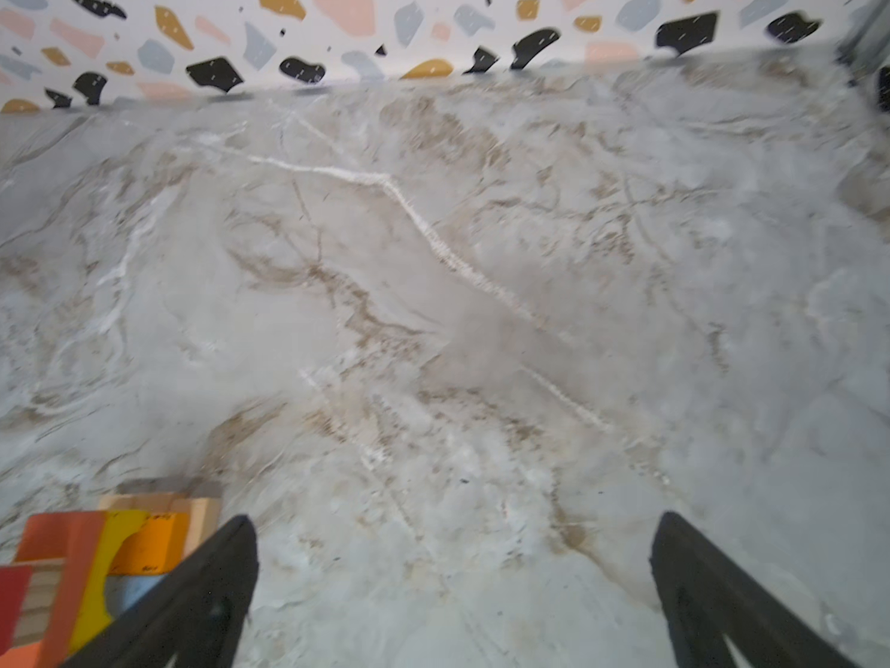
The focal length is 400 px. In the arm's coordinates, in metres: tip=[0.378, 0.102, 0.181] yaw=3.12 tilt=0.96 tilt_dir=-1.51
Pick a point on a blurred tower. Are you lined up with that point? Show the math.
Blurred tower: pixel (76, 571)
Spot straight below the gripper: (485, 536)
Offset right in the image ≈ -0.186 m
Offset up in the image ≈ -0.012 m
Image right, in the arm's axes = (cos(yaw), sin(yaw)) = (cos(3.12), sin(3.12)) = (-1.000, 0.022)
Image up, in the arm's axes = (-sin(yaw), cos(yaw)) = (-0.022, -1.000)
Move = offset right × image right + offset up × image up = -0.186 × (-1.000, 0.022) + (-0.012) × (-0.022, -1.000) = (0.186, 0.008) m
Target = tip + move = (0.378, 0.102) + (0.186, 0.008) = (0.564, 0.110) m
Distance to move = √(0.186² + 0.008²) = 0.186 m
Lined up (within 0.02 m)? 0.186 ≥ 0.02, so no
